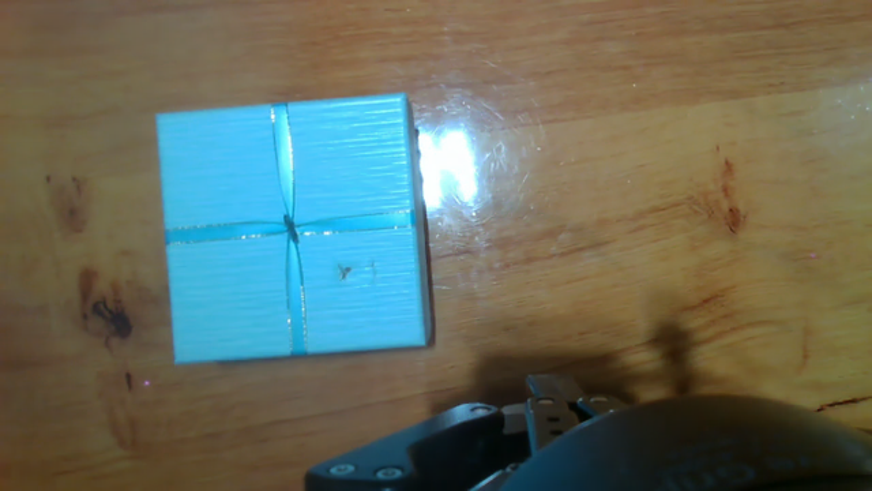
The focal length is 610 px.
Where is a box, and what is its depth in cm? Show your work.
Pixel: (294, 222)
Edge pixels: (285, 104), (304, 353)
Size in the image = √((304 - 285)² + (353 - 104)²) = 250 px
Actual size ≈ 14.7 cm
Depth = focal length · actual size / size in the image = 610 · 14.7 / 250 = 35.9 cm
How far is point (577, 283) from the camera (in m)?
0.436
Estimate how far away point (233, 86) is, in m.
0.445
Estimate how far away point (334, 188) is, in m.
0.364
